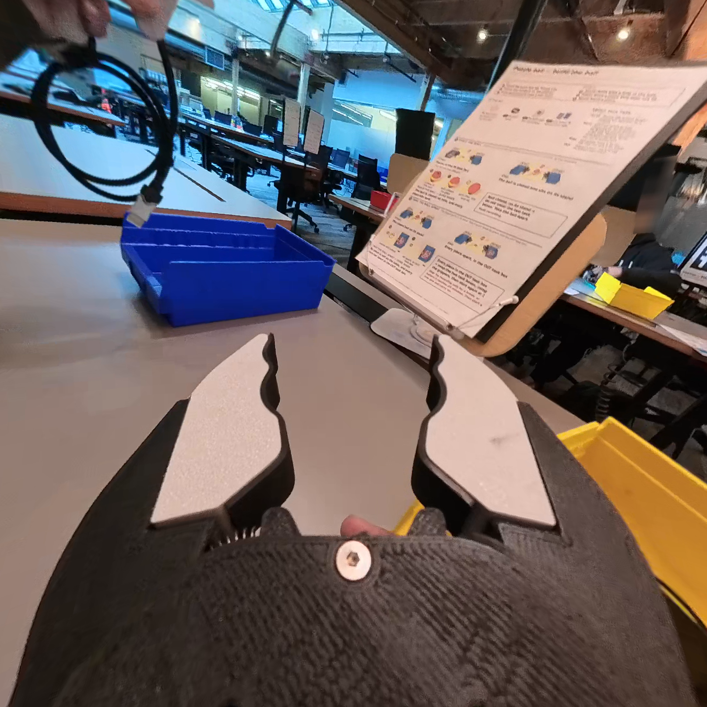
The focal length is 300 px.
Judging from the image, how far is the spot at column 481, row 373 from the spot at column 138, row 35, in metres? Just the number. 7.641
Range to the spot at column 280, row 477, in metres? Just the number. 0.072
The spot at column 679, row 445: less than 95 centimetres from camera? no
